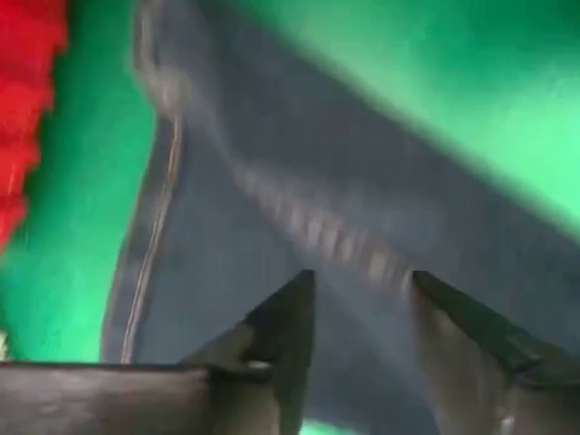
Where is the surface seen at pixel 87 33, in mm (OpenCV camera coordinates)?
(-112, -102, 223)

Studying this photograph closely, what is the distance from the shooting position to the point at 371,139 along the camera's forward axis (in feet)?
0.624

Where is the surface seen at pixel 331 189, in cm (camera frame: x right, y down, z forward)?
(2.1, -1.4, 19.7)

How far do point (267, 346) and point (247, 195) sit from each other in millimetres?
150

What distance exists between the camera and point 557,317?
0.571 ft

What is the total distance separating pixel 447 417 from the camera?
2.99 inches

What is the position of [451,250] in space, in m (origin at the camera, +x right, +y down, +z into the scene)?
(0.078, 0.016, 0.184)

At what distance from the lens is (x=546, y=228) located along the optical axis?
172 millimetres

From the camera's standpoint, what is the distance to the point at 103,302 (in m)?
0.235

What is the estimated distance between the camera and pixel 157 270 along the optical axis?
22.5cm

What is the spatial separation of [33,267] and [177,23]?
6.58 inches

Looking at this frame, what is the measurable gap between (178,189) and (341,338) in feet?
0.390

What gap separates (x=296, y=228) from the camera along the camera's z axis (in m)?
0.204

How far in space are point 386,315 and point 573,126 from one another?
124 mm

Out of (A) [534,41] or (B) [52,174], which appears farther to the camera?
(B) [52,174]

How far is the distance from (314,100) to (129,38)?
10.9 centimetres

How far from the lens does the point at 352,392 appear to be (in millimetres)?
201

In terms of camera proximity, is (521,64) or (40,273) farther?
(40,273)

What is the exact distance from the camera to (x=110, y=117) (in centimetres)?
22.4

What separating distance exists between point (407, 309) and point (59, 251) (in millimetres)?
202

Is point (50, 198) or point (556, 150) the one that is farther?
point (50, 198)
